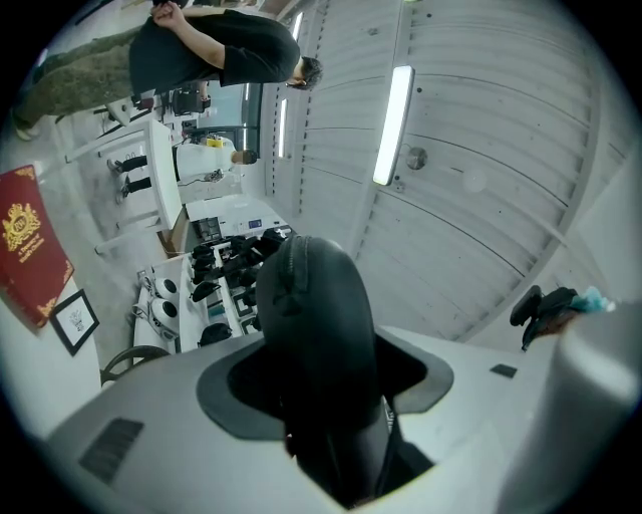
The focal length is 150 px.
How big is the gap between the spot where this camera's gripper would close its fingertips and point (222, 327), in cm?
108.6

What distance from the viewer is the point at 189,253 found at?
1.405 m

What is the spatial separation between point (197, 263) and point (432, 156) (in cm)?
258.4

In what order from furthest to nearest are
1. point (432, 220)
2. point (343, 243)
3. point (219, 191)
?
point (219, 191), point (343, 243), point (432, 220)

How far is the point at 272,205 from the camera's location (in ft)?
14.689

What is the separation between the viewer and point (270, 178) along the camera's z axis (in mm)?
4296

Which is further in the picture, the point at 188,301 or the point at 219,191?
the point at 219,191

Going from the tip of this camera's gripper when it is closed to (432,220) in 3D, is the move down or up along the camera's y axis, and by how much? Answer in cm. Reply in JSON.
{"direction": "up", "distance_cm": 42.2}

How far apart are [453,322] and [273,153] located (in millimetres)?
5511

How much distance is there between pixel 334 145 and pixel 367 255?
1.844 meters

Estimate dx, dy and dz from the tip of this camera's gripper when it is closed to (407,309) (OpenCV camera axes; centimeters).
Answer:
(117.2, 72.7, 183.2)

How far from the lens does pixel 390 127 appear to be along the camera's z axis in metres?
1.069

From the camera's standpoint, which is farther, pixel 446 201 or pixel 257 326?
pixel 446 201

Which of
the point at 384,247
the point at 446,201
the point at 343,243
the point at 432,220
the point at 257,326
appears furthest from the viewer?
the point at 343,243

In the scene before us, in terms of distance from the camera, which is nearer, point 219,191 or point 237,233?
point 219,191

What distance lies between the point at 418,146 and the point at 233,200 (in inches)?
176.74

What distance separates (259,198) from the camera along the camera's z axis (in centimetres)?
446.1

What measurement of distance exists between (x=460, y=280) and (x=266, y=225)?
539.6 centimetres

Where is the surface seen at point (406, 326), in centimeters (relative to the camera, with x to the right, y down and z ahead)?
(123.4, 108.5, 200.9)

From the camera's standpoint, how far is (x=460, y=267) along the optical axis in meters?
1.264

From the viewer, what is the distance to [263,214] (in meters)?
4.813

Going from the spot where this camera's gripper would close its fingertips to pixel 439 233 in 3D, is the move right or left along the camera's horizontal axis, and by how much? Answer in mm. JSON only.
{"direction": "right", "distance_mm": 1200}

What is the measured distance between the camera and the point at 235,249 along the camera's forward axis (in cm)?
153.6

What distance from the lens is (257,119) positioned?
3314 mm

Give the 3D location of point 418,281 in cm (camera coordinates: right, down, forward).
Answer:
(117.4, 33.2, 171.2)

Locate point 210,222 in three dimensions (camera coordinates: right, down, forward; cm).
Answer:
(-334.0, -95.5, 375.3)

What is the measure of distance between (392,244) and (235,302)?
194.5 centimetres
